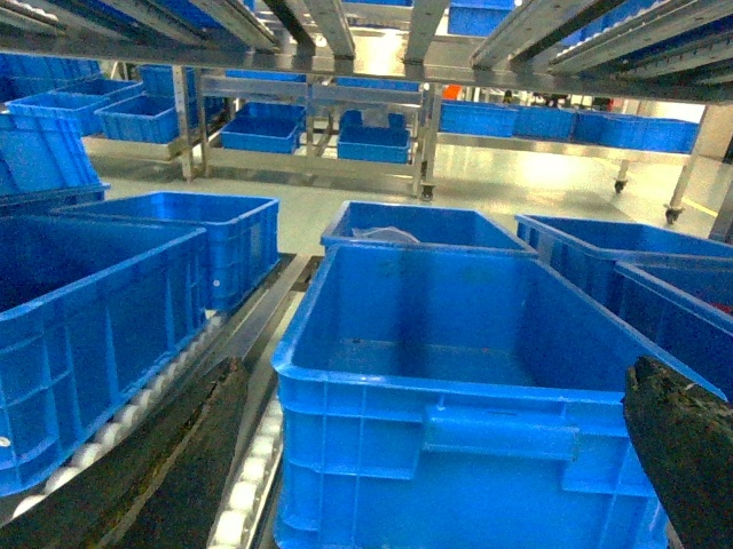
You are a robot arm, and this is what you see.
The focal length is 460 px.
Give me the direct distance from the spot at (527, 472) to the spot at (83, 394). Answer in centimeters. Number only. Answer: 43.1
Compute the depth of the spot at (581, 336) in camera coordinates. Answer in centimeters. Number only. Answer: 53.2
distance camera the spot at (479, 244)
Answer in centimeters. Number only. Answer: 101.8
